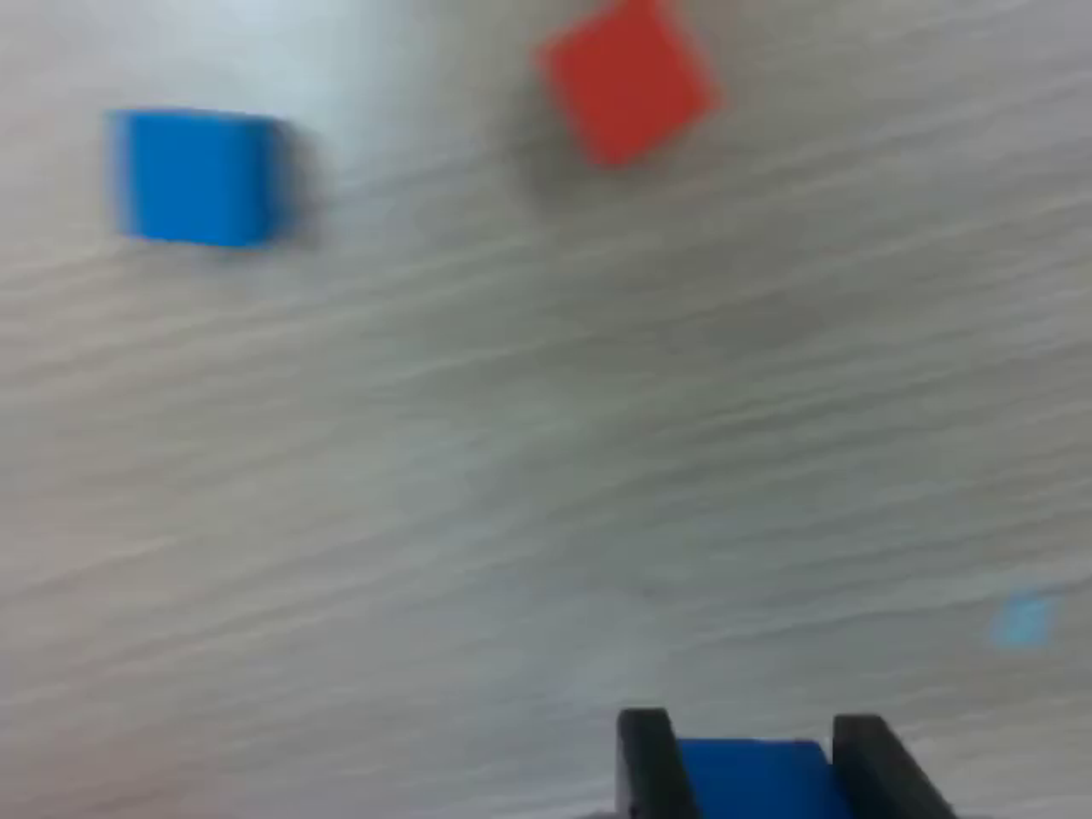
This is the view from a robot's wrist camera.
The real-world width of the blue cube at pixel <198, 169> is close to 31mm.
